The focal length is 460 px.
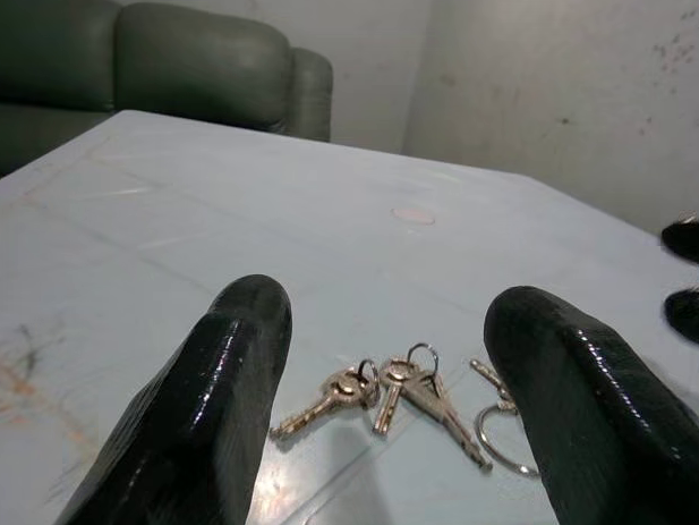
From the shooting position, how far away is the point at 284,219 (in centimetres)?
43.6

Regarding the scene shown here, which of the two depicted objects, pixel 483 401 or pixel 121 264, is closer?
pixel 483 401

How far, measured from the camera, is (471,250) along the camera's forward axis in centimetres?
45.7

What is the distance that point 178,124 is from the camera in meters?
0.746

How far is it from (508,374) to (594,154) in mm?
974

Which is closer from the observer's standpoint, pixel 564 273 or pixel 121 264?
pixel 121 264

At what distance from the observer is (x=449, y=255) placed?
427mm

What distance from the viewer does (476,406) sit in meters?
0.231

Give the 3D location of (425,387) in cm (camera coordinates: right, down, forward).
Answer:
(3.9, 6.3, 23.1)

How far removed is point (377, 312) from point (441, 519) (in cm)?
14.8

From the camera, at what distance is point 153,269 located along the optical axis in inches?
11.91

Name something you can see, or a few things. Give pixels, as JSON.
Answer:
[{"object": "wire ring", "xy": [496, 439]}]

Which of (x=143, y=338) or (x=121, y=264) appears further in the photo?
(x=121, y=264)

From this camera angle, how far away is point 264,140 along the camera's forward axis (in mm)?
764

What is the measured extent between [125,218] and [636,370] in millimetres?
380

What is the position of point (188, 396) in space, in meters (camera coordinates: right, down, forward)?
(-0.022, 0.018, 0.062)

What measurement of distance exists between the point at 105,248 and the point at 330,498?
0.785ft

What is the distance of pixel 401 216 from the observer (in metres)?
0.522
